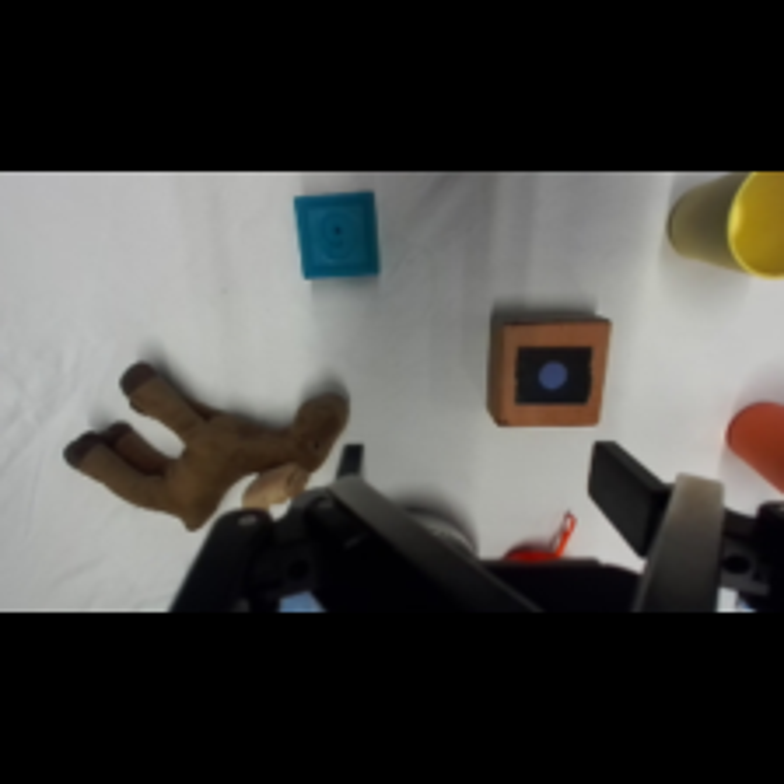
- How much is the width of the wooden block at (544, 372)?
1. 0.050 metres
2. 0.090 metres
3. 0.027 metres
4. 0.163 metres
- 2
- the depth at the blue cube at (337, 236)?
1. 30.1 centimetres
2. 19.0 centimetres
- 1
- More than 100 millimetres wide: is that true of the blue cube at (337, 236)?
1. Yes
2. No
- 2
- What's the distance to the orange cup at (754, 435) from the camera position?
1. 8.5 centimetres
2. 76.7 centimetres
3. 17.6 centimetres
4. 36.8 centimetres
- 4
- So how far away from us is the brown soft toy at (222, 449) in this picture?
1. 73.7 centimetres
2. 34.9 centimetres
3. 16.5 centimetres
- 2
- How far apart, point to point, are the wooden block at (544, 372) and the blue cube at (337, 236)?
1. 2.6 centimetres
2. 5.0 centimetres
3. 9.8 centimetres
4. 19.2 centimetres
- 4
